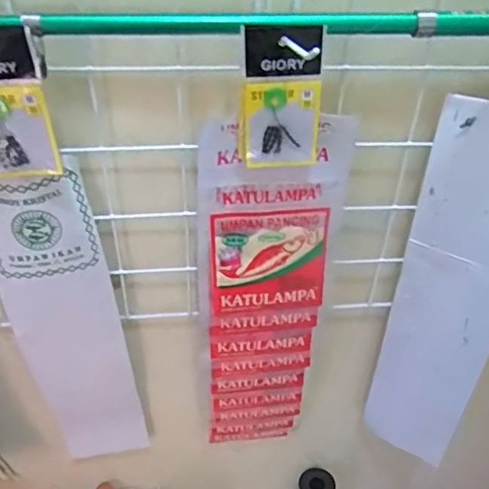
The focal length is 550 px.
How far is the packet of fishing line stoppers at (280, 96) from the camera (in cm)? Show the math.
Edge pixels: (283, 25), (277, 166)
True size ≈ 9.5 cm
Size in pixels = √((283 − 277)² + (166 − 25)²) = 141 px
Depth = focal length × true size / size in pixels = 550 × 9.5 / 141 = 37.1 cm
